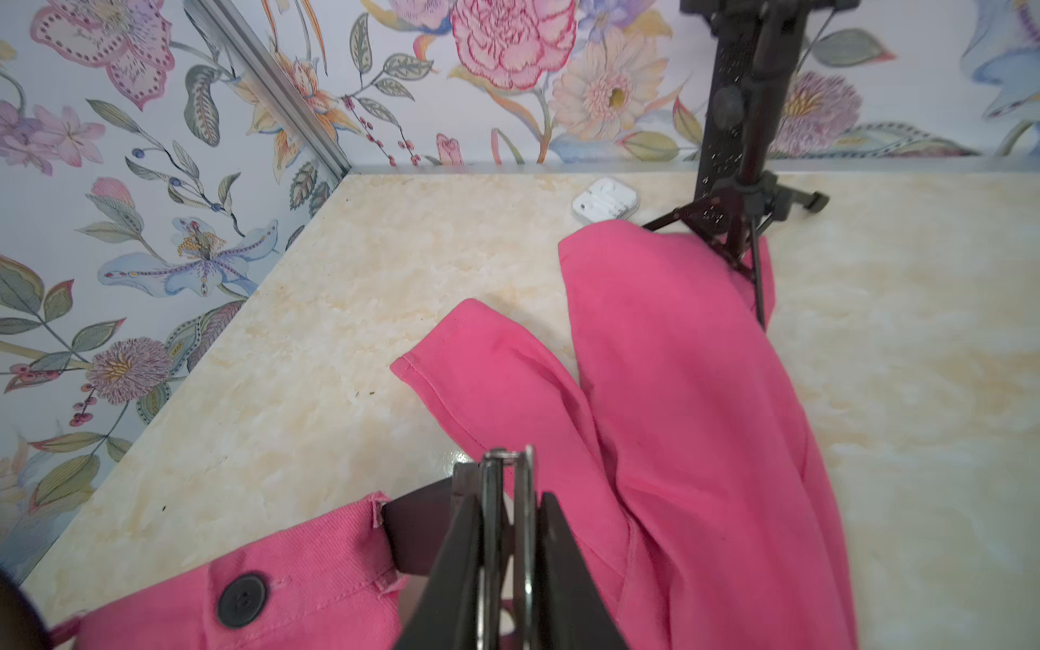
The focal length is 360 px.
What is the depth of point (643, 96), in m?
0.40
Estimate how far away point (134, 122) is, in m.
0.48
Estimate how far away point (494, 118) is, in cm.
49.8
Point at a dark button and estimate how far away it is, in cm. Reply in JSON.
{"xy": [240, 605], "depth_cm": 16.7}
